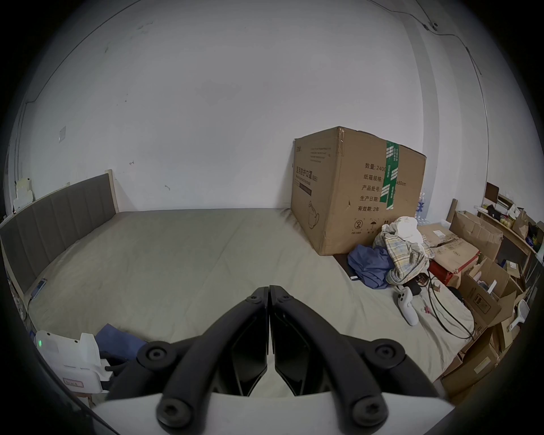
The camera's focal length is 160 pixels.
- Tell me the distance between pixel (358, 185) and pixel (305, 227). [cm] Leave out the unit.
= 38
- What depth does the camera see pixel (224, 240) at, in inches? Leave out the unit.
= 28
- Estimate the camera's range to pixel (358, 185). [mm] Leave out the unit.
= 527
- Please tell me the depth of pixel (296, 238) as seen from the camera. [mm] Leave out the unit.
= 759
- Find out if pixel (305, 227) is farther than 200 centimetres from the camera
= no
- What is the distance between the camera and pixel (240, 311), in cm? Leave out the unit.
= 7
